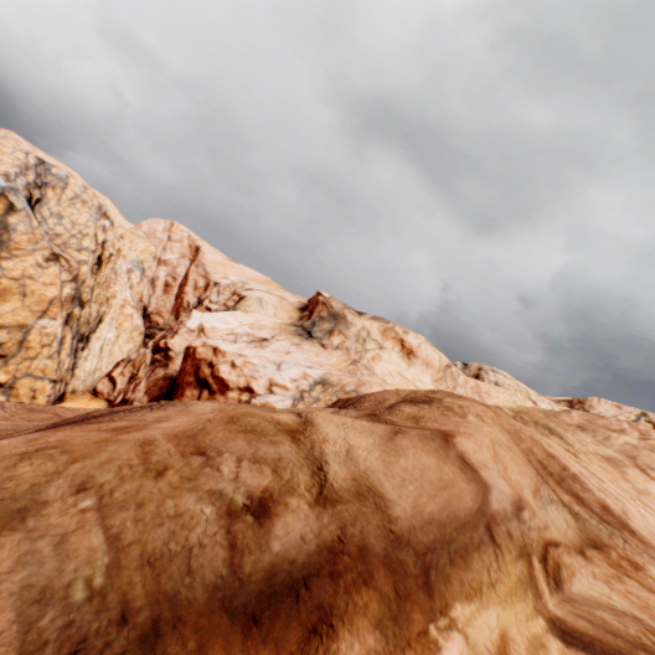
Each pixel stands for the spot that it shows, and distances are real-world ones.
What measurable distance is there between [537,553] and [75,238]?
32865 mm

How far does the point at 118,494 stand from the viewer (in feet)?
10.5

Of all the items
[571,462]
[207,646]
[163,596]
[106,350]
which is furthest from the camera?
[106,350]

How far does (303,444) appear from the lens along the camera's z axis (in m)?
4.14

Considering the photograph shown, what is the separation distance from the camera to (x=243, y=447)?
400 centimetres

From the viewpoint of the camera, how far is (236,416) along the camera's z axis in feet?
16.3

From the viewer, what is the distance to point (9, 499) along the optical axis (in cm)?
280

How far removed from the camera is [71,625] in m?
2.25

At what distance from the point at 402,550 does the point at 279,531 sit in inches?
41.0

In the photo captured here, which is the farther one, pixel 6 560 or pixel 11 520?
pixel 11 520

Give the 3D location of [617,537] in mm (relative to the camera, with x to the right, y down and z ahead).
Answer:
(3664, 2643, 5147)

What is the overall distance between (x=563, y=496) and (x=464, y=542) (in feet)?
9.66

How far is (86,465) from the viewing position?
10.9 ft

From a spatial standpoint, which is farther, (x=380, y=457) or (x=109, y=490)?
(x=380, y=457)

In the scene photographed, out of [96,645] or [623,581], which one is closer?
[96,645]

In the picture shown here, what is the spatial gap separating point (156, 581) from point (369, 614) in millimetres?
1465

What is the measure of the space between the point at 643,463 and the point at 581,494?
4.45m

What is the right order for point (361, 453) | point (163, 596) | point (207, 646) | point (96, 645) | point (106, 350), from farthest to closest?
point (106, 350) → point (361, 453) → point (163, 596) → point (207, 646) → point (96, 645)

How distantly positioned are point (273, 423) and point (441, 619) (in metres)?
2.41

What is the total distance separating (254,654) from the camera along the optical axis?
100 inches

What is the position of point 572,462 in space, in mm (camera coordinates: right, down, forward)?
(4253, 2318, 6987)

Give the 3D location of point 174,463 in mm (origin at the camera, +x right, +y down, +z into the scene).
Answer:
(-1381, 1217, 3699)

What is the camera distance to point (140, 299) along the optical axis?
1734 inches
